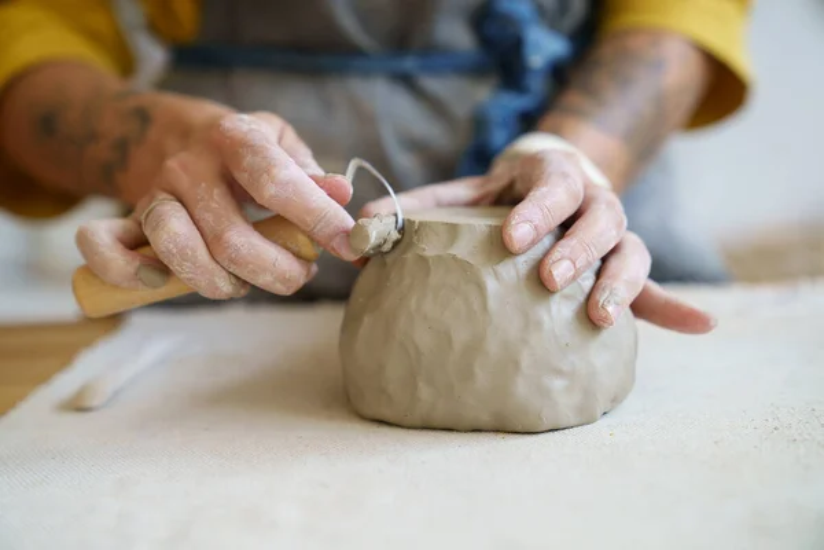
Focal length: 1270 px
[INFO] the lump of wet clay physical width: 5.8 inches.
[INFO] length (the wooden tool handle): 5.0 inches.
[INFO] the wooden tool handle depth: 26.5 inches.
